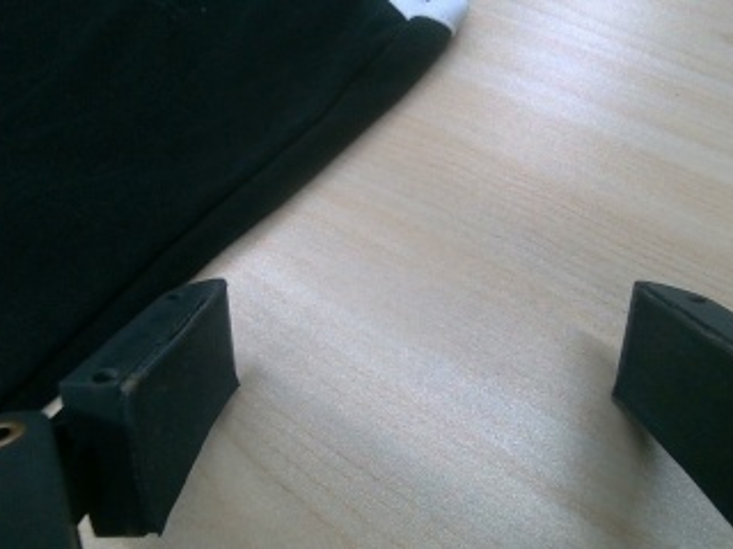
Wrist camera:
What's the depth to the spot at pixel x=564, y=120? 0.139 meters.
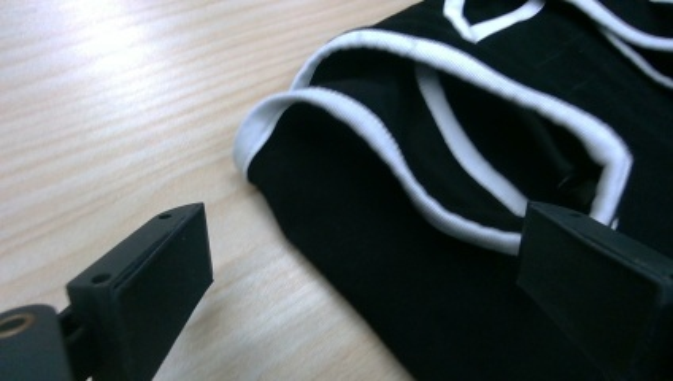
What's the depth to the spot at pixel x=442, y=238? 0.109 meters.
